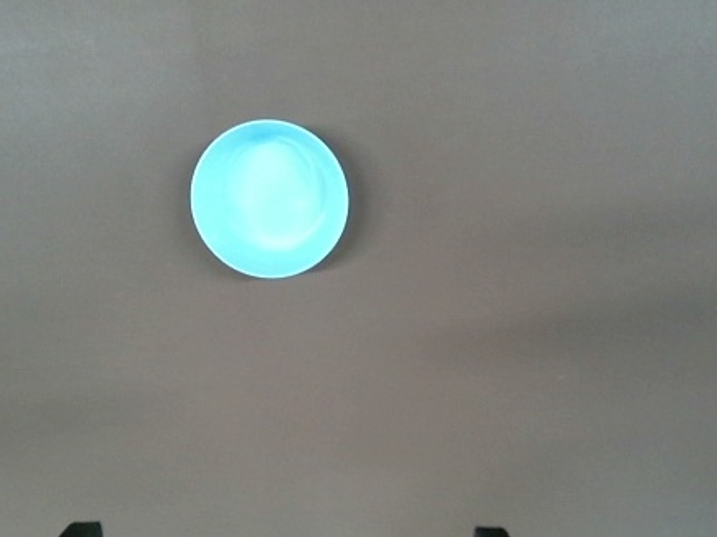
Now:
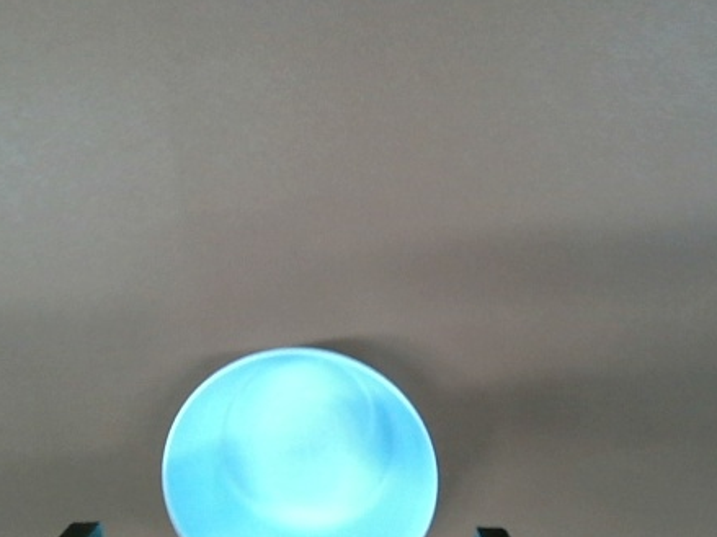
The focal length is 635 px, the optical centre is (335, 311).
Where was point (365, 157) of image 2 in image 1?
[306, 11]
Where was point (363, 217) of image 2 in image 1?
[306, 49]
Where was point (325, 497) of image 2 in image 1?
[287, 229]
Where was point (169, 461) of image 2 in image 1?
[194, 192]
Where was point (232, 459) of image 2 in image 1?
[230, 203]
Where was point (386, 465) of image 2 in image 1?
[323, 207]
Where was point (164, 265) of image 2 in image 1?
[185, 81]
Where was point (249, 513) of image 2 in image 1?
[240, 237]
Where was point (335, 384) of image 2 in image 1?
[291, 155]
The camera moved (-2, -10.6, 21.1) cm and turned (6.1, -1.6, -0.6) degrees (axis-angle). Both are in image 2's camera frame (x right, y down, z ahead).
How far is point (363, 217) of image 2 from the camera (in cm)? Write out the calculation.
Match in image 1: (306, 49)
Lens distortion: small
With the camera's turn undone = (306, 49) rotated by (-6.1, 1.6, 0.6) degrees = (327, 125)
Shift in y = 125 - 217 = -92 px
Pixels from centre = 125 - 311 = -186 px
Depth = (focal length × move down - pixels from centre × move ahead) / shift = (635 × (-10.6) - (-186) × 21.1) / (-92) = (-6731 - (-3924.6)) / (-92) = -2806.4 / (-92) = 30.5 cm
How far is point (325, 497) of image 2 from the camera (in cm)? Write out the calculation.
Match in image 1: (287, 229)
Lens distortion: small
With the camera's turn undone = (287, 229) rotated by (-6.1, 1.6, 0.6) degrees = (306, 297)
Shift in y = 297 - 497 = -200 px
Pixels from centre = 297 - 311 = -14 px
Depth = (focal length × move down - pixels from centre × move ahead) / shift = (635 × (-10.6) - (-14) × 21.1) / (-200) = (-6731 - (-295.4)) / (-200) = -6435.6 / (-200) = 32.2 cm
